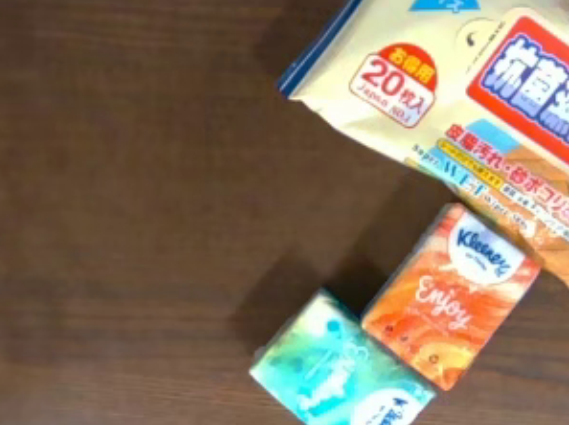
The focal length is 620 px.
**Question:** If you reflected this image in a mirror held along its side edge, would the reflection show the teal pack located at column 324, row 370 to the right or left of the orange pack located at column 456, row 288?
**Answer:** Right.

**Question:** After rotating the picture half a turn, is the teal pack located at column 324, row 370 on the right or left of the orange pack located at column 456, row 288?
**Answer:** Right.

